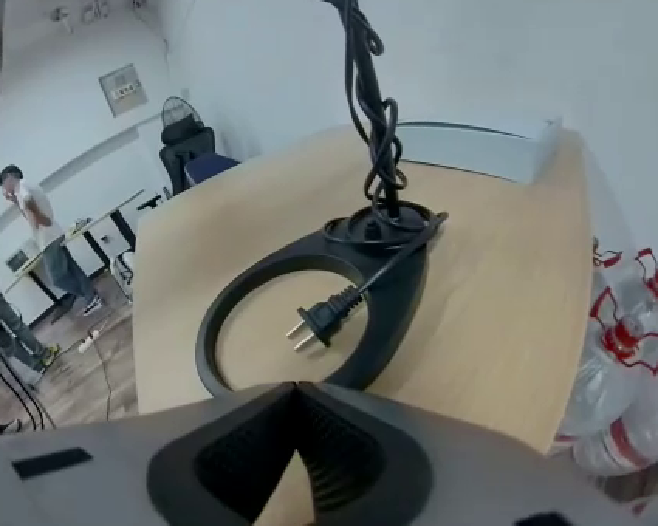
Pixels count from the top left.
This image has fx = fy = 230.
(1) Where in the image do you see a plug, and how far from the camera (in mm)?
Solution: (324, 322), 142mm
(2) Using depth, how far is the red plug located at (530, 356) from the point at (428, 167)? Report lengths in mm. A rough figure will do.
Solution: The camera can't see the red plug from here.
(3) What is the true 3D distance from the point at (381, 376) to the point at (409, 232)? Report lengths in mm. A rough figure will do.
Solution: 109mm
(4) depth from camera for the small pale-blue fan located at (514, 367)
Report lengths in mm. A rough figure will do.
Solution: This photo doesn't show any small pale-blue fan.
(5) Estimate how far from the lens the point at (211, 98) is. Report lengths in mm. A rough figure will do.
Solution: 1792mm
